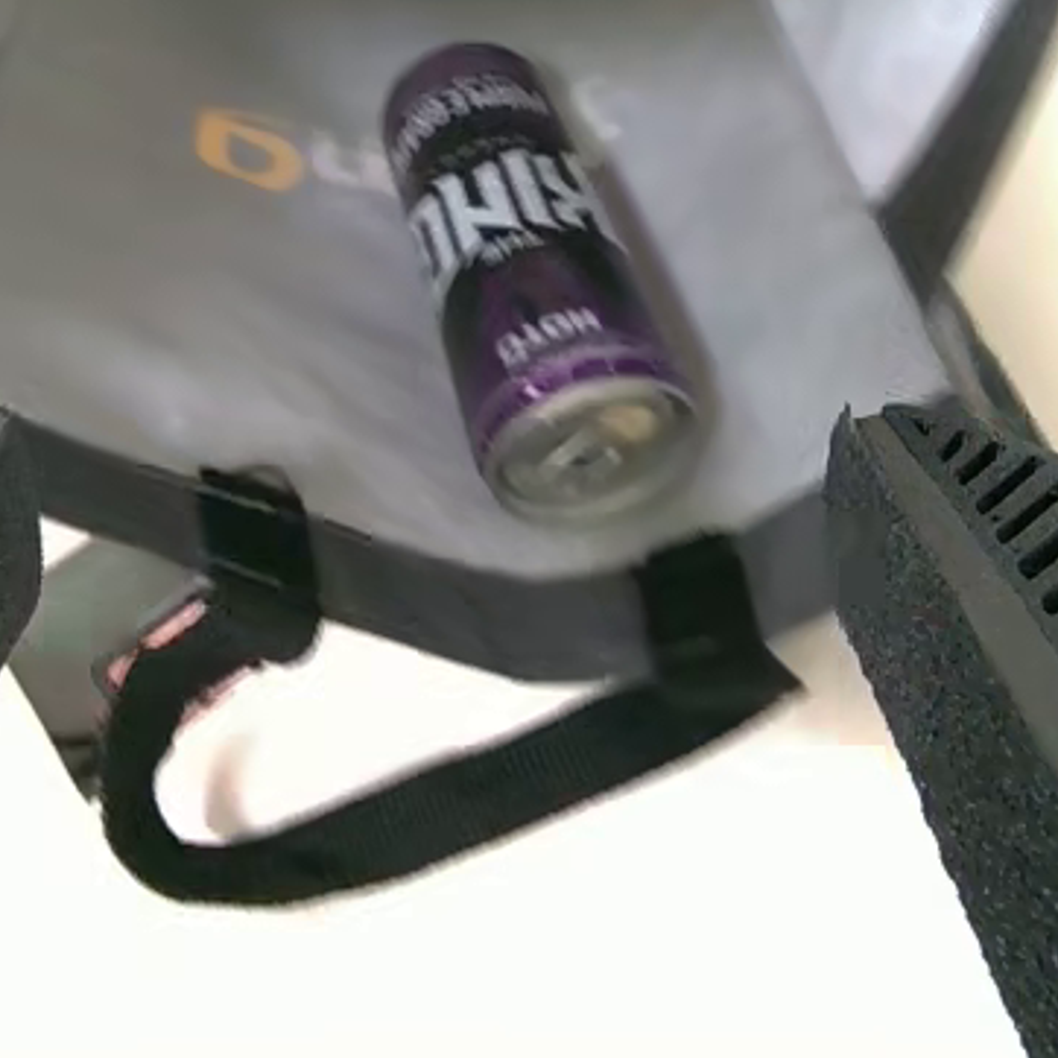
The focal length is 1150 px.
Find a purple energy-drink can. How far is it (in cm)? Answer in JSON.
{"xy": [580, 413], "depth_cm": 27.2}
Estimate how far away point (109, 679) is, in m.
0.328
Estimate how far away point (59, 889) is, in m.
0.299
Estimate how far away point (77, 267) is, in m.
0.285
